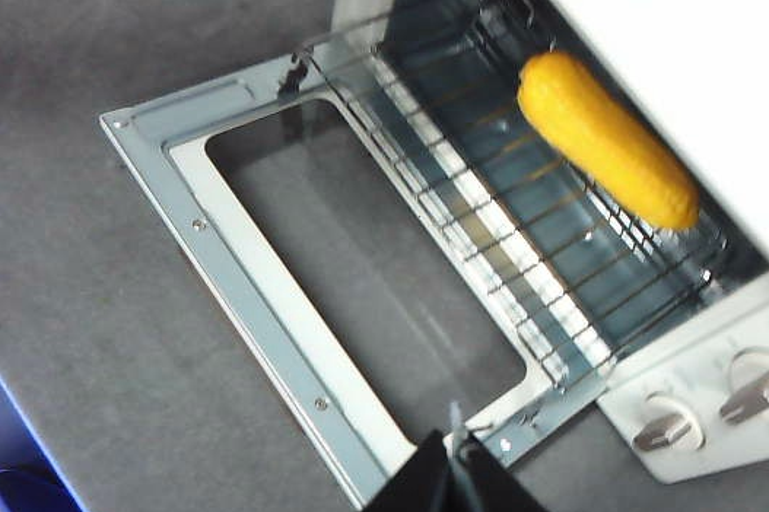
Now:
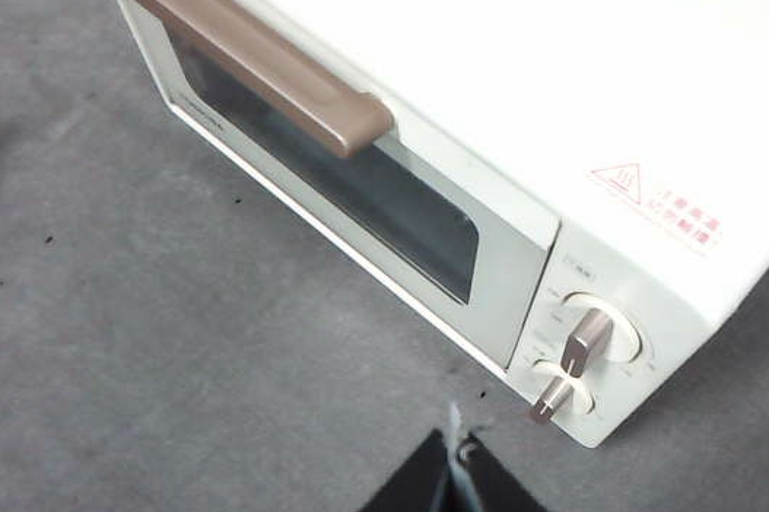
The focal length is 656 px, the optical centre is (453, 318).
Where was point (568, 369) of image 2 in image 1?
[728, 414]
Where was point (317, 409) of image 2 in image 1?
[413, 377]
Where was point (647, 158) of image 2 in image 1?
out of view
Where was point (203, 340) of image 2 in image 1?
[318, 281]
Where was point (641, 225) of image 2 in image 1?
out of view
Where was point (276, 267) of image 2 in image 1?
[397, 231]
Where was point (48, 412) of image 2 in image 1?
[156, 308]
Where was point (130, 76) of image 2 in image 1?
out of view
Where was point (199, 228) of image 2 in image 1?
[331, 170]
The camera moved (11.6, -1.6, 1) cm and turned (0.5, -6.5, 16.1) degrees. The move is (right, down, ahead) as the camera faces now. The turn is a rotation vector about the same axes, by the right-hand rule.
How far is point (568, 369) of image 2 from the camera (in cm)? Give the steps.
Match in image 1: (728, 414)
Lens distortion: small
Without the rotation = (728, 414) rotated by (-0.5, 6.5, -16.1) degrees = (838, 330)
Parallax in x = 838 - 568 = 270 px
Pixels from centre = 838 - 453 = 385 px
Depth = (focal length * move right - pixels from centre * move ahead) / parallax = (656 * 11.6 - 385 * 1) / 270 = (7609.6 - 385) / 270 = 7224.6 / 270 = 26.8 cm
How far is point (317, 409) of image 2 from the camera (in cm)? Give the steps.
Match in image 1: (413, 377)
Lens distortion: small
Without the rotation = (413, 377) rotated by (-0.5, 6.5, -16.1) degrees = (505, 381)
Parallax in x = 505 - 317 = 188 px
Pixels from centre = 505 - 453 = 52 px
Depth = (focal length * move right - pixels from centre * move ahead) / parallax = (656 * 11.6 - 52 * 1) / 188 = (7609.6 - 52) / 188 = 7557.6 / 188 = 40.2 cm
